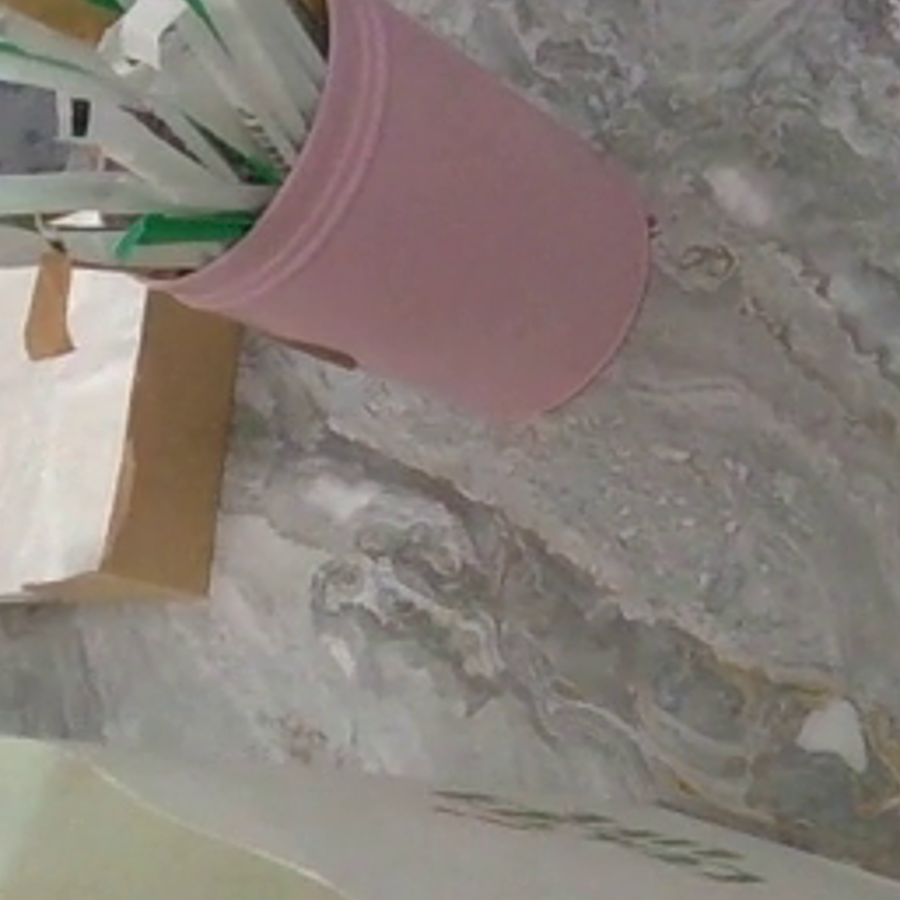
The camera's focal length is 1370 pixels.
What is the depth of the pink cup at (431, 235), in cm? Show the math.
Real span ≈ 9.9 cm
Opposite edges: (367, 368), (504, 84)
Span in pixels = √((504 - 367)² + (368 - 84)²) = 315 px
Depth = focal length · real span / span in pixels = 1370 · 9.9 / 315 = 43.1 cm
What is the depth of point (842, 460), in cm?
40.9
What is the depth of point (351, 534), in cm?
54.3
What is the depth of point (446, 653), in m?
0.496
